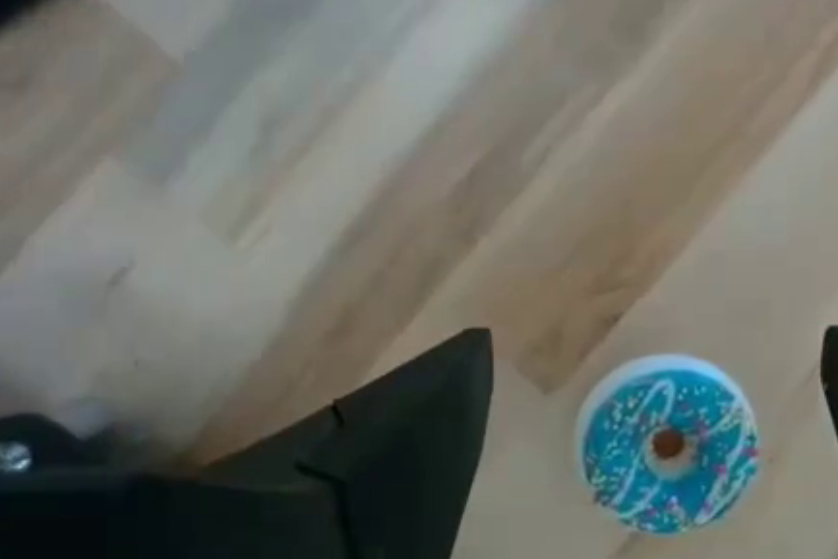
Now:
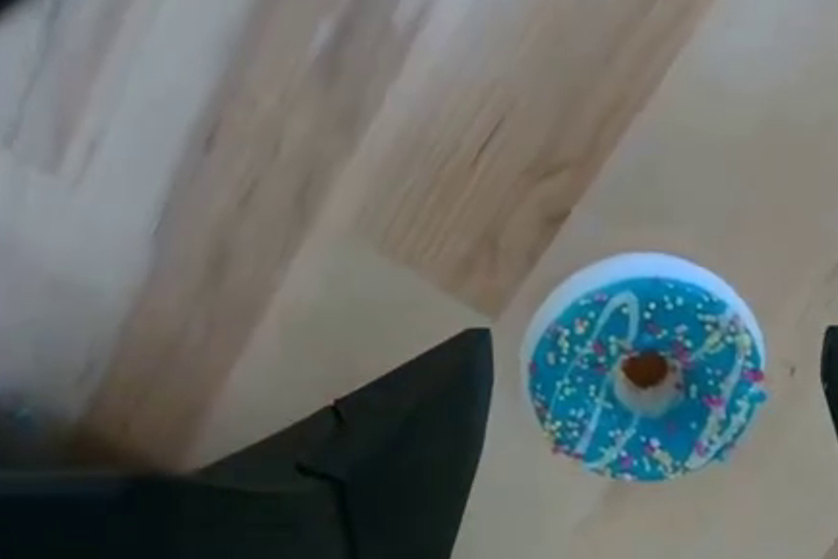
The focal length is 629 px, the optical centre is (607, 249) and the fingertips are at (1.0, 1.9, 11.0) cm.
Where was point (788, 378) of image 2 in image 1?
[769, 464]
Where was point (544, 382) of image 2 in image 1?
[597, 443]
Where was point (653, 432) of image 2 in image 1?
[672, 491]
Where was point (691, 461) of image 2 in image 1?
[699, 517]
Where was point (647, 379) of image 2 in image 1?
[667, 452]
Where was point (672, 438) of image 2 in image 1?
[686, 497]
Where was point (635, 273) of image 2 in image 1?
[672, 367]
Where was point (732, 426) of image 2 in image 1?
[732, 491]
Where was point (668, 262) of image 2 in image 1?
[695, 361]
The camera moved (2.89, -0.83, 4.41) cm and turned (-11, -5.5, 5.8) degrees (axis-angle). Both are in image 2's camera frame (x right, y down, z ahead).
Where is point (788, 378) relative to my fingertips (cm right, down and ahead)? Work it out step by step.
In image 1: (769, 464)
Lens distortion: small
Without the rotation = (769, 464) rotated by (11, 5.5, -5.8) degrees = (842, 321)
Shift in y = 321 - 378 = -57 px
Pixels from centre = 321 - 249 = 72 px
Depth = (focal length * move down - pixels from centre * move ahead) / shift = (629 * (-0.83) - 72 * 4.41) / (-57) = (-522.07 - 317.52) / (-57) = -839.59 / (-57) = 14.7 cm
Right of the camera = (x - centre x) * depth / focal length = (788 - 607) * 14.7 / 629 = 4.2 cm
Down from the camera = (y - centre y) * depth / focal length = (378 - 249) * 14.7 / 629 = 3.0 cm
From the fingertips = (right, down, depth) - fingertips = (4.2, 3.0, 14.7) - (1.0, 1.9, 11.0) = (3.2, 1.1, 3.7) cm
Between the fingers? no
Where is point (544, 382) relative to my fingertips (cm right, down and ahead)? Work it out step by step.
In image 1: (597, 443)
Lens distortion: small
Without the rotation = (597, 443) rotated by (11, 5.5, -5.8) degrees = (670, 314)
Shift in x = 670 - 544 = 126 px
Pixels from centre = 670 - 607 = 63 px
Depth = (focal length * move right - pixels from centre * move ahead) / shift = (629 * 2.89 - 63 * 4.41) / 126 = (1817.81 - 277.83) / 126 = 1539.98 / 126 = 12.2 cm
Right of the camera = (x - centre x) * depth / focal length = (544 - 607) * 12.2 / 629 = -1.2 cm
Down from the camera = (y - centre y) * depth / focal length = (382 - 249) * 12.2 / 629 = 2.6 cm
From the fingertips = (right, down, depth) - fingertips = (-1.2, 2.6, 12.2) - (1.0, 1.9, 11.0) = (-2.2, 0.7, 1.2) cm
Between the fingers? maybe
